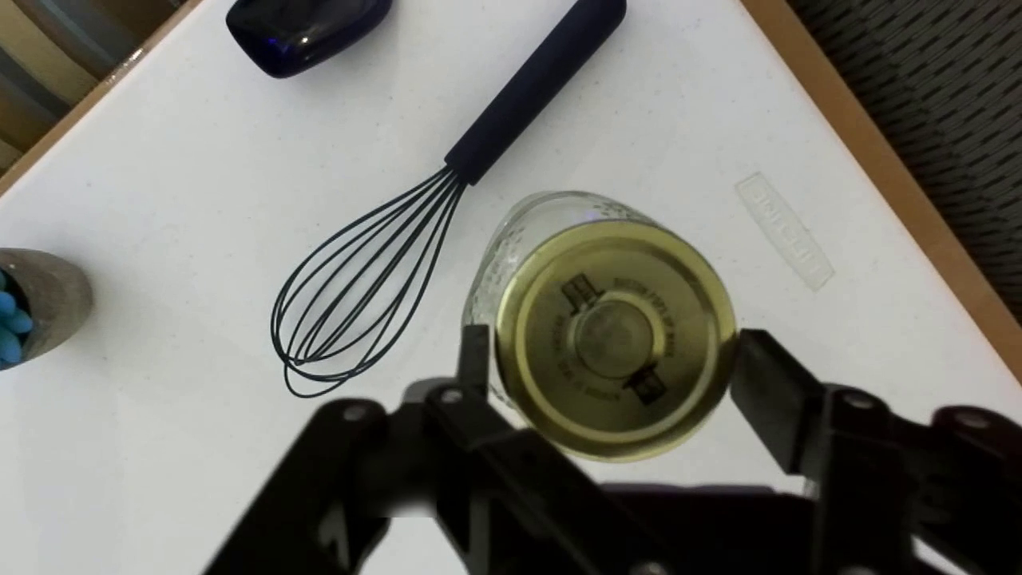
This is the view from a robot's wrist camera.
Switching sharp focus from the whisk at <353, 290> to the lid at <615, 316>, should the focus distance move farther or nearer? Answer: nearer
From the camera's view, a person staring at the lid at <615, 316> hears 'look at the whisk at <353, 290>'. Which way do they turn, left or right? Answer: left
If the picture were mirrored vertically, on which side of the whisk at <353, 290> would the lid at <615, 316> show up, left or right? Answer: right
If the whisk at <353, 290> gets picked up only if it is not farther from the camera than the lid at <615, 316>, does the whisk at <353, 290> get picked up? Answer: no
